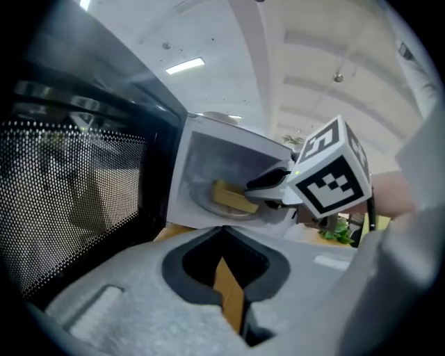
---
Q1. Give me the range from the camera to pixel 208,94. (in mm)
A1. 3826

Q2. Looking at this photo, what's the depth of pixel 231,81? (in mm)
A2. 2831

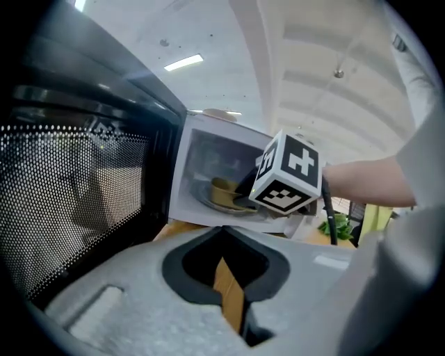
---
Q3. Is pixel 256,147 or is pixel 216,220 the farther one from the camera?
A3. pixel 216,220

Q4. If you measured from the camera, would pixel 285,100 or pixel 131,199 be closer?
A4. pixel 131,199

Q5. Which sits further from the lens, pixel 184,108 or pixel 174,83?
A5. pixel 174,83

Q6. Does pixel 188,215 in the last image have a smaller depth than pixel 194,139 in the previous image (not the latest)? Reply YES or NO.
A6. NO

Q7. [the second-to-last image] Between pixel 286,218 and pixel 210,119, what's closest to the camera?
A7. pixel 210,119

